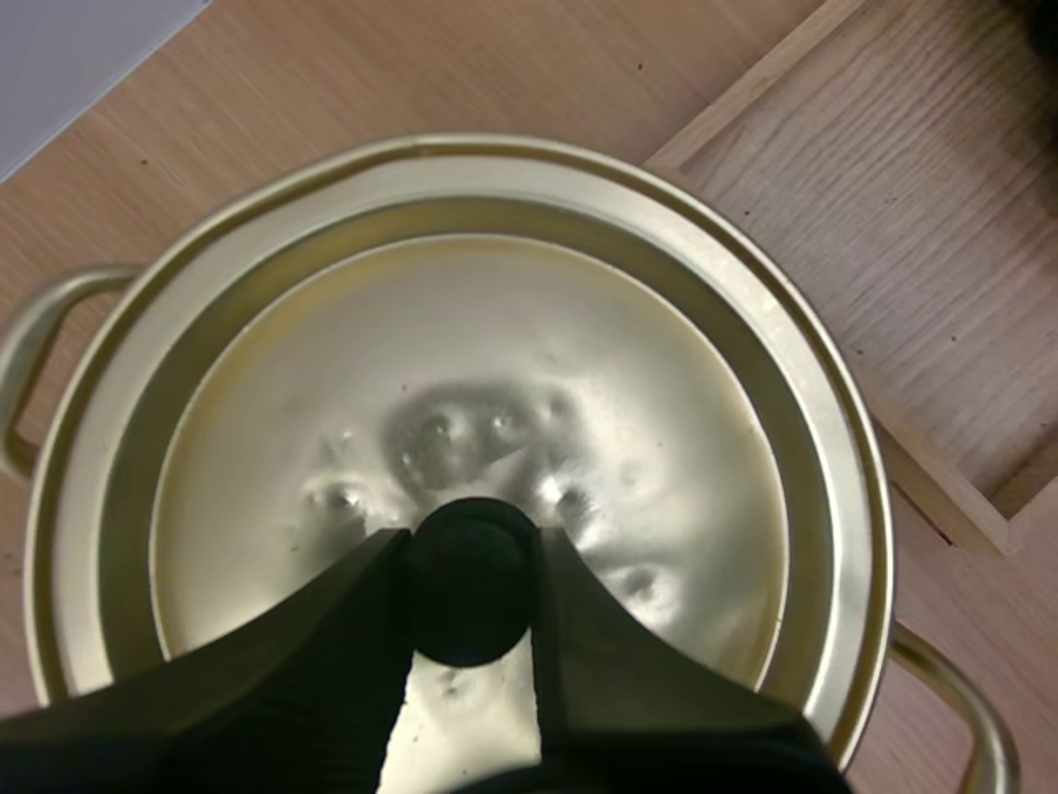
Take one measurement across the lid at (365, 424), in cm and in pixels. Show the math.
Physical span ≈ 16.1 cm
Opposite edges: (64, 401), (878, 465)
Span in the image = √((878 - 64)² + (465 - 401)²) = 817 px
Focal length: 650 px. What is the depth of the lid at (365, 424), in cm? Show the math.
Distance = focal length × physical span / span in the image = 650 × 16.1 / 817 = 12.8 cm
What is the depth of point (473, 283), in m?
0.137
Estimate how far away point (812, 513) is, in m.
0.134
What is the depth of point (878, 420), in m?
0.190
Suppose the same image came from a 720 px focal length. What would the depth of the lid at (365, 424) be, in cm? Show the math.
Distance = focal length × physical span / span in the image = 720 × 16.1 / 817 = 14.2 cm
